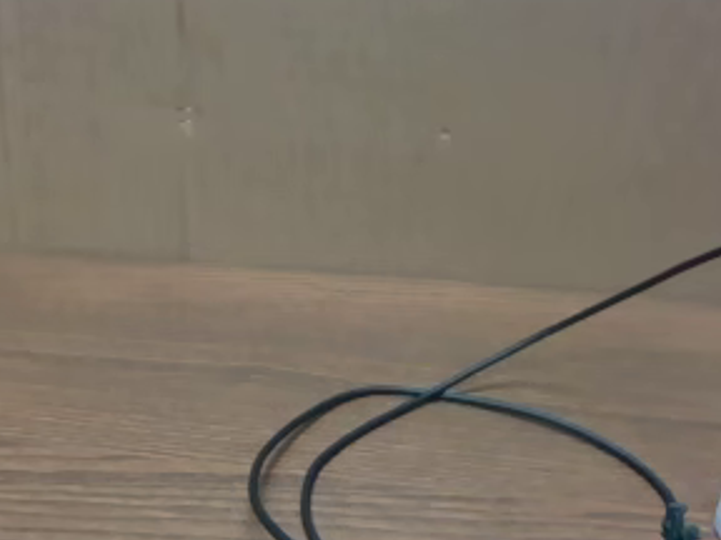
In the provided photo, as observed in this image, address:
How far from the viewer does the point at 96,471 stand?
397mm

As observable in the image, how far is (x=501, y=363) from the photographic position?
522 mm

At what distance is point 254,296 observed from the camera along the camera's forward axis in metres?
0.591

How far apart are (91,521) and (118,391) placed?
112 millimetres

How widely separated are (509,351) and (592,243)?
13.3cm

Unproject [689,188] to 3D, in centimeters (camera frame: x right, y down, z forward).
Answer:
(22.6, -5.6, 59.5)

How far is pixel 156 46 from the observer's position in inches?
22.85

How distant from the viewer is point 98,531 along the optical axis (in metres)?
0.357

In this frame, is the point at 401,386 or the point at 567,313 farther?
the point at 567,313

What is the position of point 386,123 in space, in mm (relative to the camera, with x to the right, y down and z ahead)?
(17, -105, 591)

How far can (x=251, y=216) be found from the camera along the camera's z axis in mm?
623

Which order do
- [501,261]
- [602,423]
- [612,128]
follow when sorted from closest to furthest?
1. [602,423]
2. [612,128]
3. [501,261]

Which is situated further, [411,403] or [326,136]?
[326,136]

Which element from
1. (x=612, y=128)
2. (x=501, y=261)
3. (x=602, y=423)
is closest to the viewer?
(x=602, y=423)

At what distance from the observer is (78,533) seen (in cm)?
35.5

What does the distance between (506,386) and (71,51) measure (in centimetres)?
39.0

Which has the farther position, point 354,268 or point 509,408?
point 354,268

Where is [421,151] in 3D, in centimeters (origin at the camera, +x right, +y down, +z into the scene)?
(4.2, -8.5, 59.7)

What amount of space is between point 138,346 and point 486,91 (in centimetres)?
29.5

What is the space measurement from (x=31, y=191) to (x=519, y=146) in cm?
37.6

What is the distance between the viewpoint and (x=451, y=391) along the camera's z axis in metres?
0.484

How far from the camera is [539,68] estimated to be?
0.571m

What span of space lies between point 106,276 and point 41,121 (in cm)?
13.0
